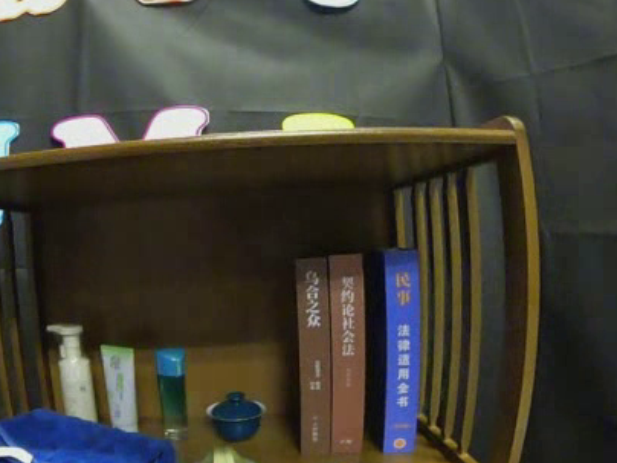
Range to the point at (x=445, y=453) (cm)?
Somewhere near 51 centimetres.

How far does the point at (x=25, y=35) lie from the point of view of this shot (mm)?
That's 1053 millimetres.

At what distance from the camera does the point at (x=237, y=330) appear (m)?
Depth: 0.70 metres.

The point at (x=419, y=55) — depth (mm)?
1243 millimetres, roughly.

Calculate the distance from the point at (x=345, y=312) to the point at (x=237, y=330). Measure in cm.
~21 centimetres

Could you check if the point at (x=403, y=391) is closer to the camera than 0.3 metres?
No.

